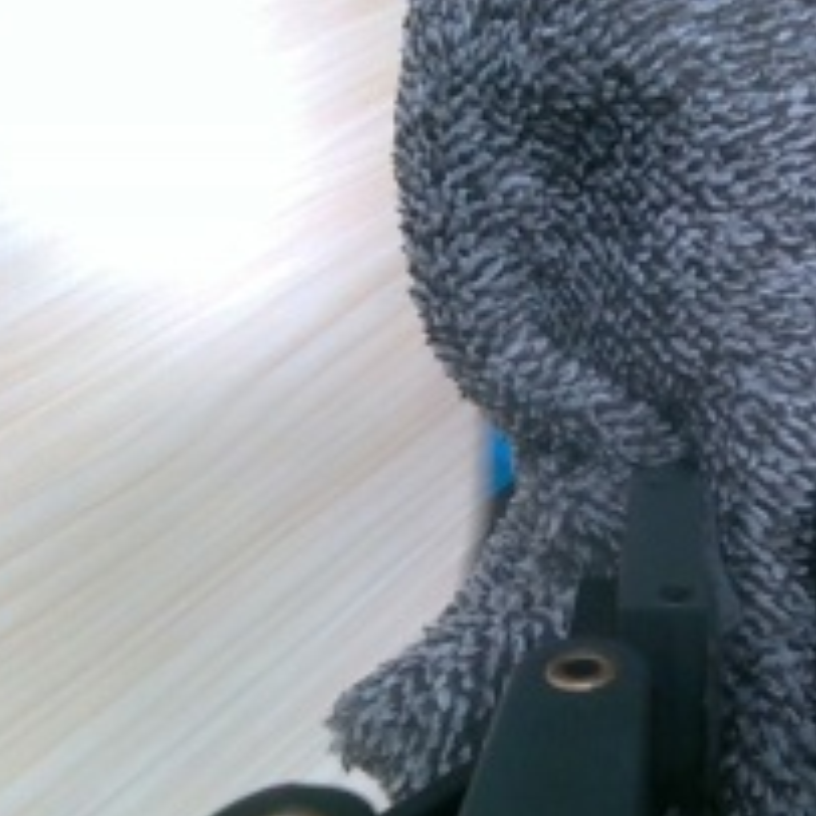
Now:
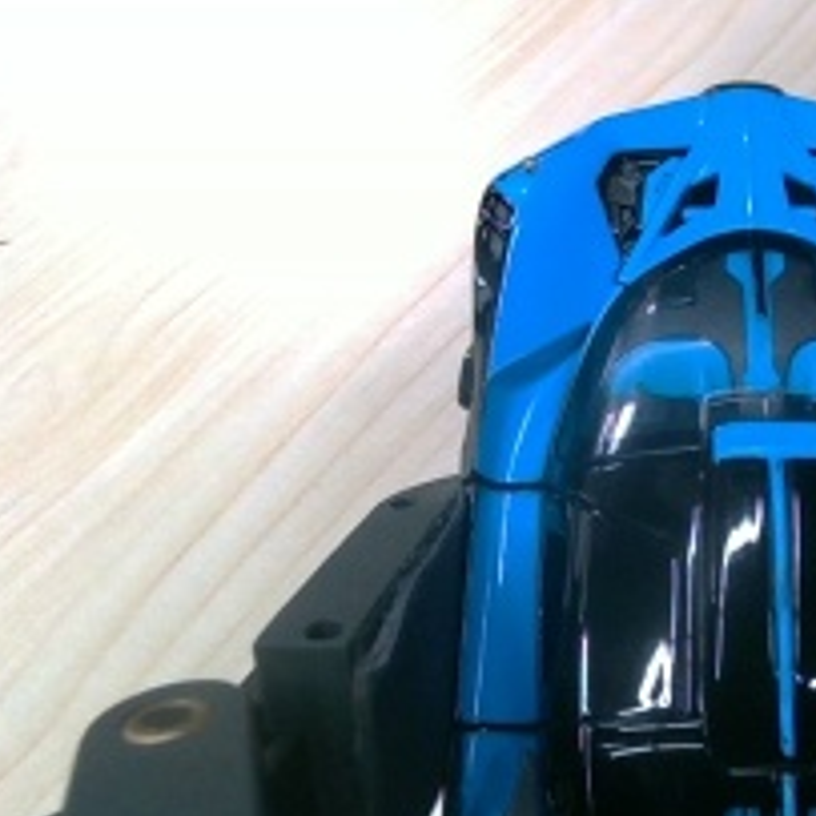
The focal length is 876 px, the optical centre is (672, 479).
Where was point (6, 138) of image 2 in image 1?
[164, 80]
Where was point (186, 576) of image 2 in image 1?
[306, 359]
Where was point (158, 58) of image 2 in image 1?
[280, 50]
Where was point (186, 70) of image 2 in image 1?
[302, 61]
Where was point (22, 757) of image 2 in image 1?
[188, 449]
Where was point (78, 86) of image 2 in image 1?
[219, 57]
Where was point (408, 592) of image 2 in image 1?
on the gripper
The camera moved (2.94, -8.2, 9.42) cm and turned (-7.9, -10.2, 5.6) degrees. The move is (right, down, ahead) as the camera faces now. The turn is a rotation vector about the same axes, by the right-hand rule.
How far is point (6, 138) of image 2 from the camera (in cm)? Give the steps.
In image 1: (164, 80)
Lens distortion: too large to triangulate
Estimated depth ≈ 21.9 cm
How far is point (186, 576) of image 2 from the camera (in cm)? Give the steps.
In image 1: (306, 359)
Lens distortion: small
With the camera's turn undone = (306, 359) rotated by (7.9, 10.2, -5.6) degrees = (456, 271)
Shift in y = 271 - 576 = -305 px
Pixels from centre = 271 - 479 = -208 px
Depth = (focal length × move down - pixels from centre × move ahead) / shift = (876 × (-8.2) - (-208) × 9.42) / (-305) = (-7183.2 - (-1959.36)) / (-305) = -5223.84 / (-305) = 17.1 cm
